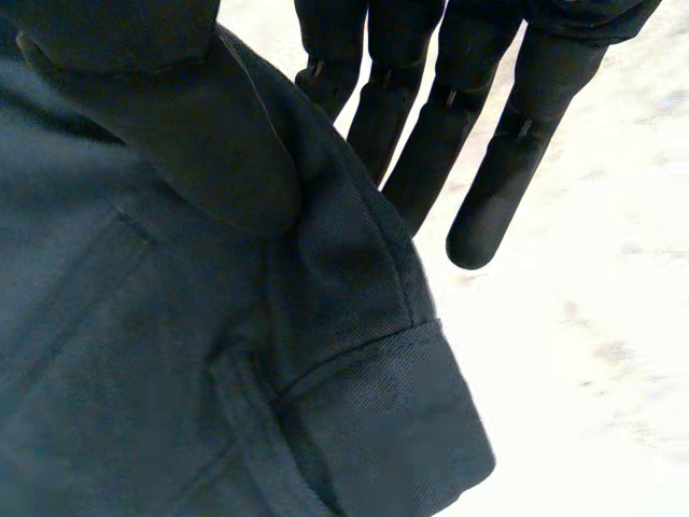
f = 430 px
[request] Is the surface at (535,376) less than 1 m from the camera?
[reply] Yep.
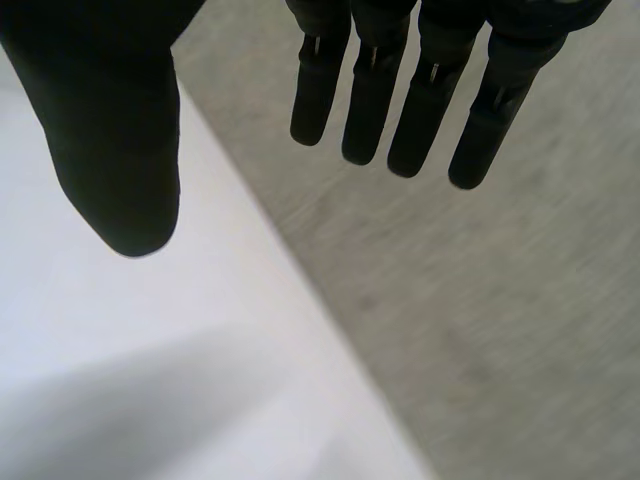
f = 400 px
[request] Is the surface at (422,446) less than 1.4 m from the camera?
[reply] Yep.
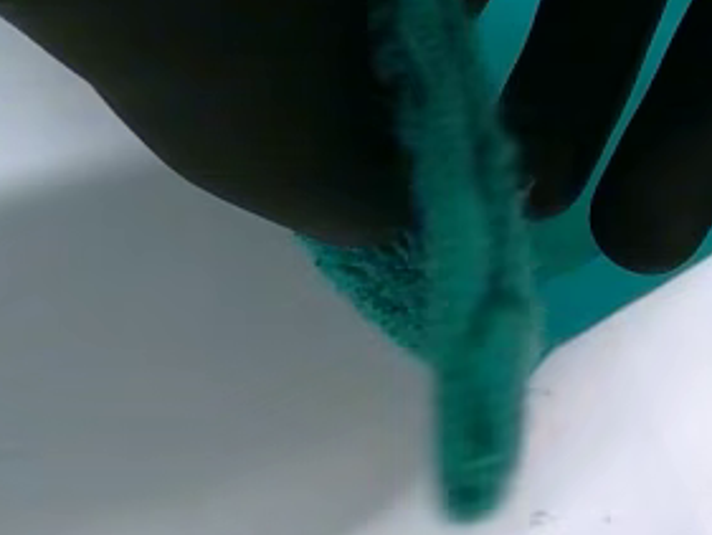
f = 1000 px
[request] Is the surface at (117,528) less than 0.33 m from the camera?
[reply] Yep.
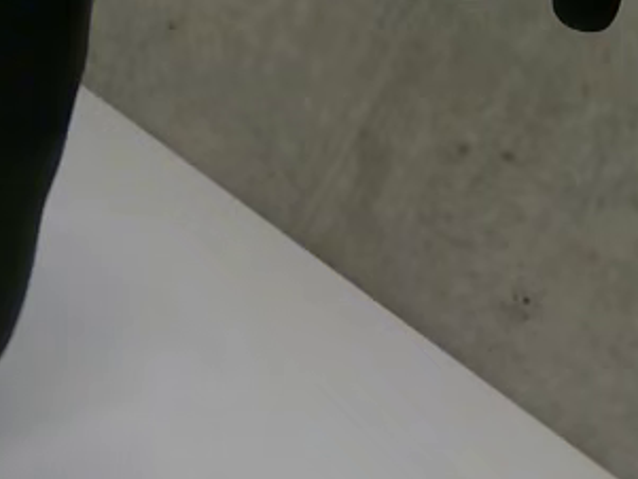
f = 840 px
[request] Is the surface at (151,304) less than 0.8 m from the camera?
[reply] Yep.
